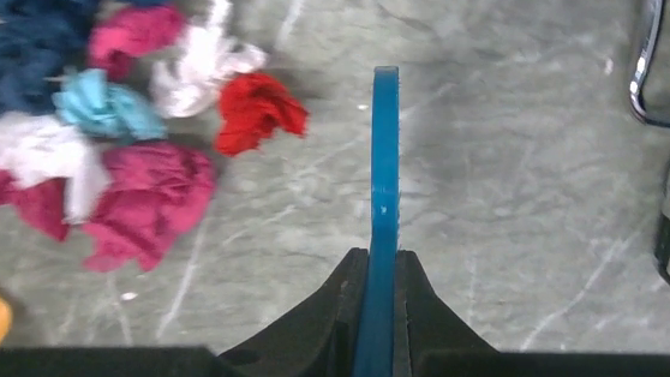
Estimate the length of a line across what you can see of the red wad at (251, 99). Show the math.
True size: about 3.1 cm
Opposite edges: (244, 73), (264, 140)
Size in pixels = sqrt((264 - 244)^2 + (140 - 73)^2) = 70 px
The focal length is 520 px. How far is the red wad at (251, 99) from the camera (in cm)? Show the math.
Distance from the camera = focal length * true size / size in pixels = 520 * 3.1 / 70 = 23.0 cm
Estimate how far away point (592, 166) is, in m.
0.29
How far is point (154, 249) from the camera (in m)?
0.26
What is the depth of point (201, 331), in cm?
31.1
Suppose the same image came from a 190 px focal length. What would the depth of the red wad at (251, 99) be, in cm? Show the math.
Distance from the camera = focal length * true size / size in pixels = 190 * 3.1 / 70 = 8.4 cm
